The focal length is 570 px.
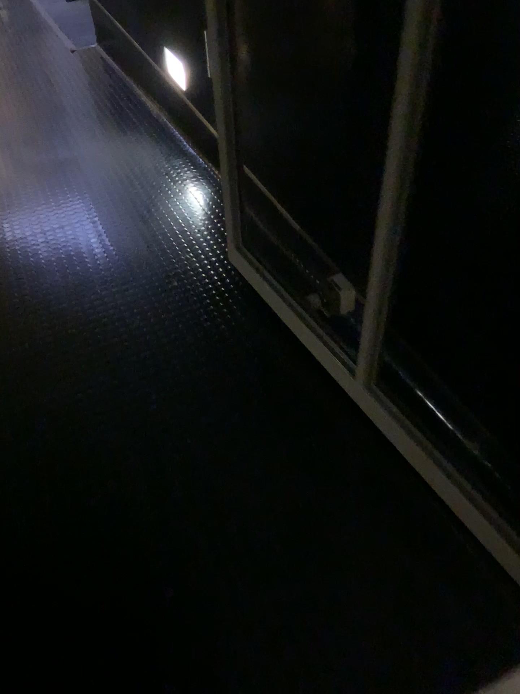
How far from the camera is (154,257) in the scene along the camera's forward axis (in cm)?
207

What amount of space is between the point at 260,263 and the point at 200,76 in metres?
1.39

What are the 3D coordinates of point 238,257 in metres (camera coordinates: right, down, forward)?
(-0.06, -0.25, 1.77)

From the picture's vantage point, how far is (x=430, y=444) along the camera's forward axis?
127 cm

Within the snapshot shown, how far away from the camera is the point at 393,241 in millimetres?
1081

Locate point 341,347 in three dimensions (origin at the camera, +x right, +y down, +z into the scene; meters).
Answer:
(0.21, 0.02, 1.47)

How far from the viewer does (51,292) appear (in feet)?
6.39

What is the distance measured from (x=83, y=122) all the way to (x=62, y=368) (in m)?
1.95

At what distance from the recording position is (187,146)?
107 inches

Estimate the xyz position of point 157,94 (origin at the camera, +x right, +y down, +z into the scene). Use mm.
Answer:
(-529, -1271, 2986)

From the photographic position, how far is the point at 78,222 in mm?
2303

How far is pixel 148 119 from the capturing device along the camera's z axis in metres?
3.04

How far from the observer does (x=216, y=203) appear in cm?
228

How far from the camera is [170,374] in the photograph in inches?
63.8
